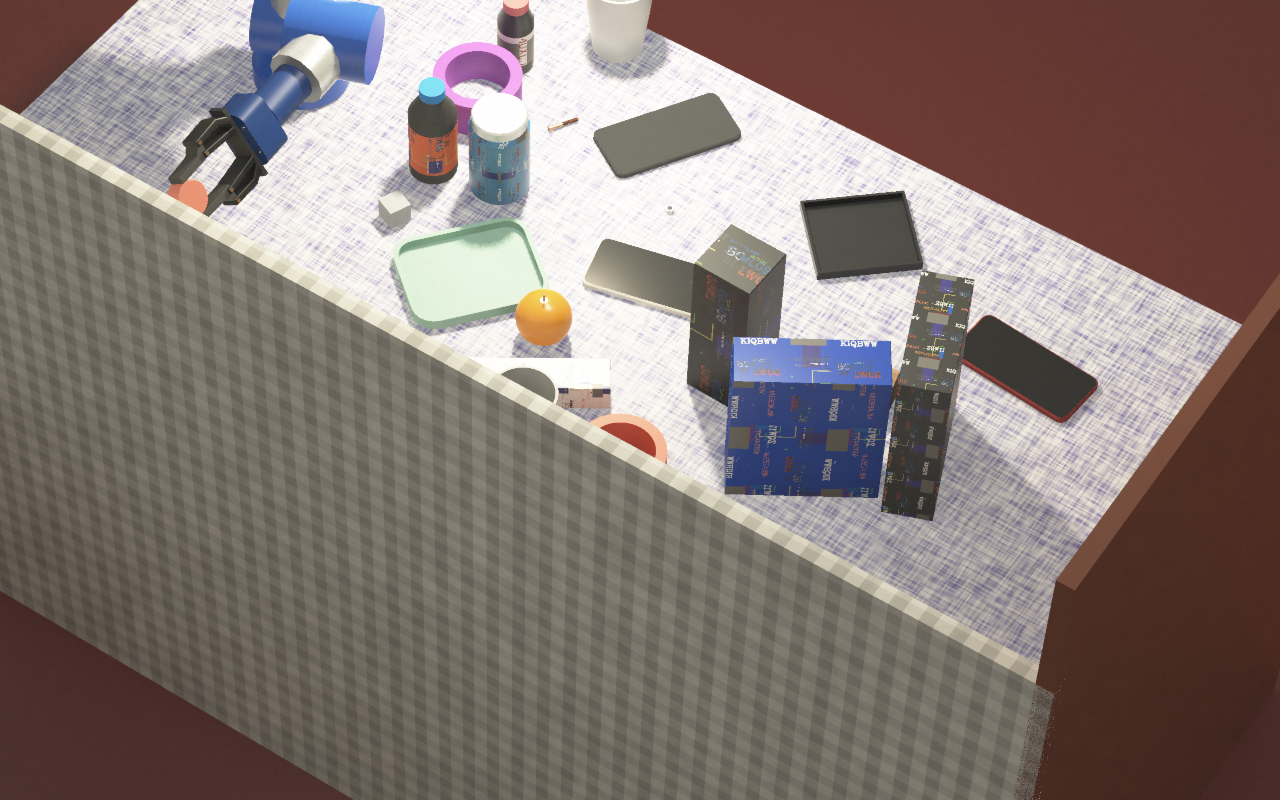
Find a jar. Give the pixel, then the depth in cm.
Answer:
(499,149), 432.4 cm

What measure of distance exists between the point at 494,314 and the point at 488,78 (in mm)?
358

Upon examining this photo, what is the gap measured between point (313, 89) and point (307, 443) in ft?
1.269

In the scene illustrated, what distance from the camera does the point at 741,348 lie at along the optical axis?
4034 mm

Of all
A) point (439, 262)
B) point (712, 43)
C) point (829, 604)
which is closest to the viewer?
point (829, 604)

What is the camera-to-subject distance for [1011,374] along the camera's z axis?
4.265m

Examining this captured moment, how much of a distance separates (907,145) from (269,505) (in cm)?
139.3

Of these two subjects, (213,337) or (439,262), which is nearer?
(213,337)

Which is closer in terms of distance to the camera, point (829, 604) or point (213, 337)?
point (829, 604)

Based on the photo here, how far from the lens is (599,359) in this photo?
13.868 feet

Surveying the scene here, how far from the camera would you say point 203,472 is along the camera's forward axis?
4294 millimetres

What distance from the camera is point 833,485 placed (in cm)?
414.7

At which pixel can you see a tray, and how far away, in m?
(861,235), 4.390 m

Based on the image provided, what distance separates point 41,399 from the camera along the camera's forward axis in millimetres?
4398

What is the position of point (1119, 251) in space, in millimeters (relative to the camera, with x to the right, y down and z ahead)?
(647, -200, 5208)

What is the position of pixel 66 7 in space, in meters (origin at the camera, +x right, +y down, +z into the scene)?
(-0.807, -0.552, 5.429)

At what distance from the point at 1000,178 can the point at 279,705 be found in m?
1.336

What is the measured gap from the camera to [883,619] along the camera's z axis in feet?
12.159

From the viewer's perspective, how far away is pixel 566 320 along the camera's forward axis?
4250 mm
